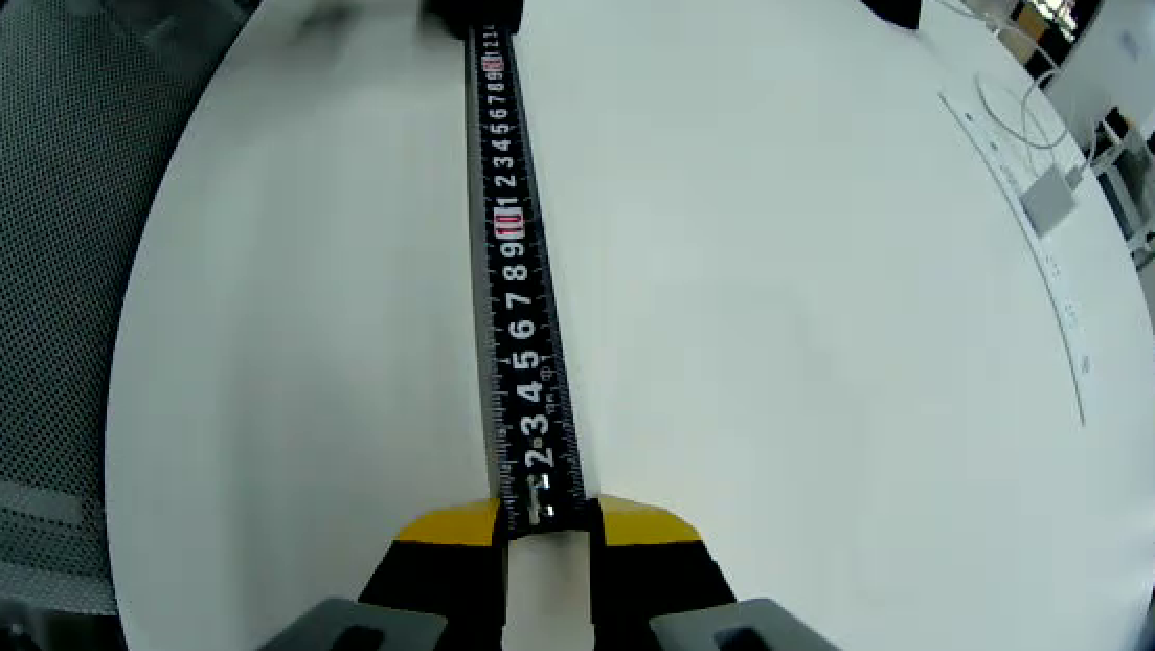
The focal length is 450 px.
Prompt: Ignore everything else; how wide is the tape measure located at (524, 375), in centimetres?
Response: In reality, the tape measure located at (524, 375) is 2.4 cm wide.

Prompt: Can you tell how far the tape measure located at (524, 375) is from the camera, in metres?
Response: The tape measure located at (524, 375) sits 0.130 m from the camera.

